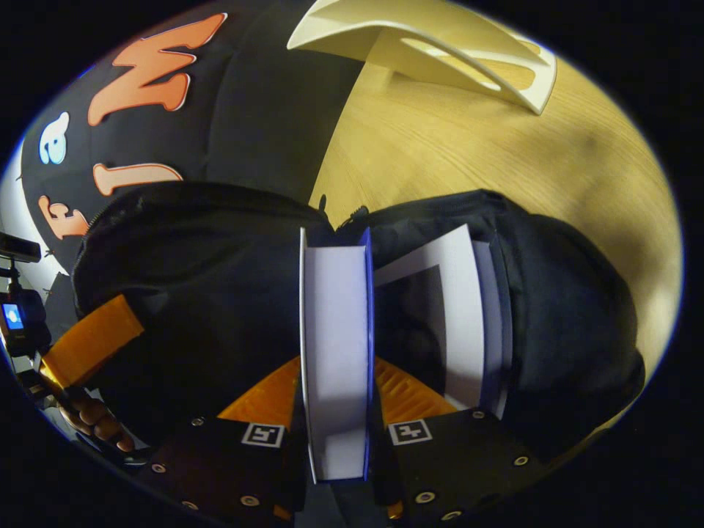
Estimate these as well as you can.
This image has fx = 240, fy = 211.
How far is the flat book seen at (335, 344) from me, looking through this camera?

4.2 in

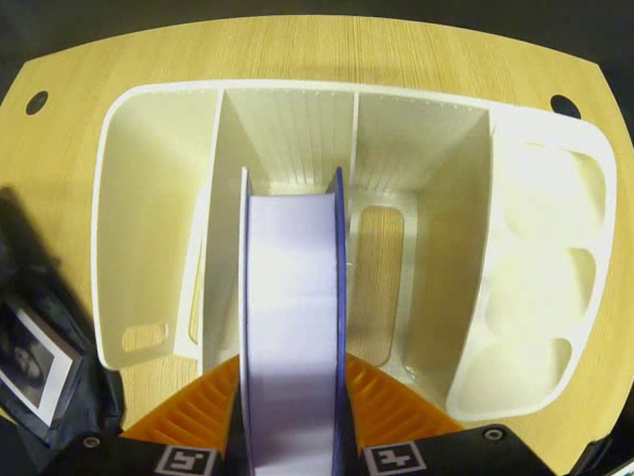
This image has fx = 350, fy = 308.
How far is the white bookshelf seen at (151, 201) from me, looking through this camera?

10.6 in

